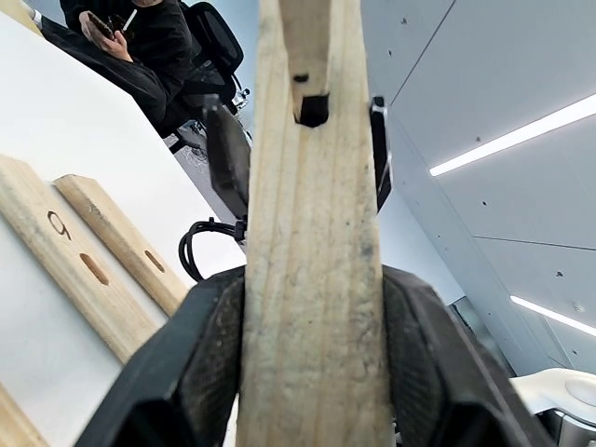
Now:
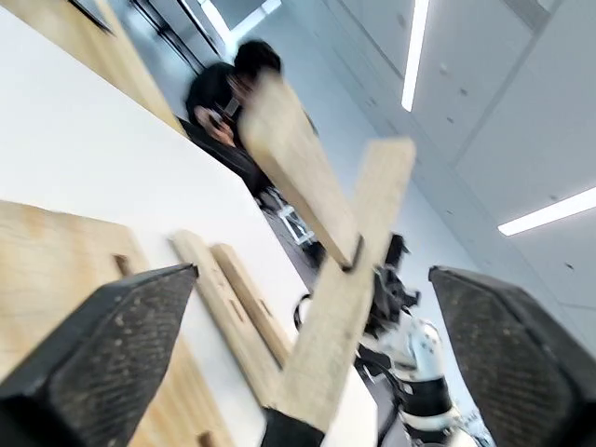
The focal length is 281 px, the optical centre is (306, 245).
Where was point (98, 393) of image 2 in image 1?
on the gripper
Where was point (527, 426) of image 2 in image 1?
on the gripper
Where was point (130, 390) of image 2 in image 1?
on the gripper
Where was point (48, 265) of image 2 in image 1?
out of view
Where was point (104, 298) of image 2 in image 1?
on the gripper
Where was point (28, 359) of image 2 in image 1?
on the gripper
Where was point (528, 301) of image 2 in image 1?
on the gripper
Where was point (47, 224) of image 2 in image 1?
out of view
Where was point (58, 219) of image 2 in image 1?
out of view
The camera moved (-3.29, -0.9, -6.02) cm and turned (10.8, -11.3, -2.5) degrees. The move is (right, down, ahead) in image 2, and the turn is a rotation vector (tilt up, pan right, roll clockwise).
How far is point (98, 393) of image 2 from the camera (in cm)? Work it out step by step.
In image 1: it moves with the camera, so can't triangulate
Depth by eye ≈ 5.4 cm
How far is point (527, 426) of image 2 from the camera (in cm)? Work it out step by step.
In image 1: it moves with the camera, so can't triangulate
Depth by eye ≈ 5.4 cm
